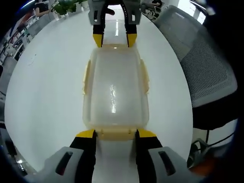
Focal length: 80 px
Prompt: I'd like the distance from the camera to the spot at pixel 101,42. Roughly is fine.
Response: 15cm

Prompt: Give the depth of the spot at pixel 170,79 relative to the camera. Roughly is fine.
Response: 16cm

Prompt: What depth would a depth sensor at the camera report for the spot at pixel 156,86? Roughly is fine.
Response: 15cm

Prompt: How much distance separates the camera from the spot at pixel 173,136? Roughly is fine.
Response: 12cm

